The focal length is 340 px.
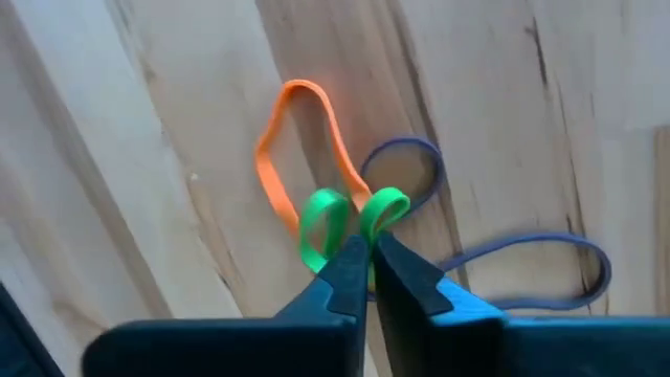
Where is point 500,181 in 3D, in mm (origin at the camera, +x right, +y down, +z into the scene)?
(50, -2, 106)

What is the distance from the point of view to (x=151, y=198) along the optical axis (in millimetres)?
136

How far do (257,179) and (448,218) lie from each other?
0.068 m

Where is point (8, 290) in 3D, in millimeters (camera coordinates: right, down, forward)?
(-175, 53, 177)

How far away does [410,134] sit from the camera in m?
0.106

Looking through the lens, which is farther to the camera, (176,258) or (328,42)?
(176,258)

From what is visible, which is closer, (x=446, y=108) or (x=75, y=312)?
(x=446, y=108)

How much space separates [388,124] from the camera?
107 millimetres

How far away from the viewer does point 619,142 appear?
9.5 cm

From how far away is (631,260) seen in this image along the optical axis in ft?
0.346

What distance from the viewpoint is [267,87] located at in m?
0.111

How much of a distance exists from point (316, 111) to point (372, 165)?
25 mm

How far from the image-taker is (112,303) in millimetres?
163

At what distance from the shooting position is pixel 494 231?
0.111 metres

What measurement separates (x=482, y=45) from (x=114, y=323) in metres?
0.201

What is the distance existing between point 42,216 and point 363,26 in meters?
0.164

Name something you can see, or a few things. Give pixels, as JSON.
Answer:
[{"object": "thin orange rubber band", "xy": [280, 157]}, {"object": "dark bluish rubber band", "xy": [523, 261]}, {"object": "folded green rubber band", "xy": [326, 222]}]

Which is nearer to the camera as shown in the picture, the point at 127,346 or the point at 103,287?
the point at 127,346
